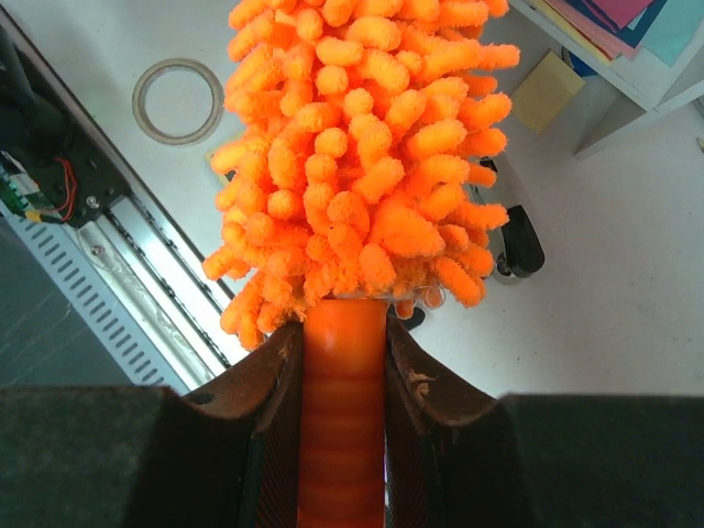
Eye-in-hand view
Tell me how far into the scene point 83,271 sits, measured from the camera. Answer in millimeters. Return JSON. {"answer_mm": 442}
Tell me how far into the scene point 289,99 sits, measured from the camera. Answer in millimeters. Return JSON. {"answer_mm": 118}
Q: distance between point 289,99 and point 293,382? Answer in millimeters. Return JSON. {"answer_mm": 75}
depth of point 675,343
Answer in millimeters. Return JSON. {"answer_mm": 459}
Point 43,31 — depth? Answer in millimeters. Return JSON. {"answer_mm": 461}
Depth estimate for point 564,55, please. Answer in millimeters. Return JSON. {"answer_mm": 468}
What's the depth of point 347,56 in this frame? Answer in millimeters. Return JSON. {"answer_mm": 113}
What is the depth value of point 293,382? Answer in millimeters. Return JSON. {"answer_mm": 93}
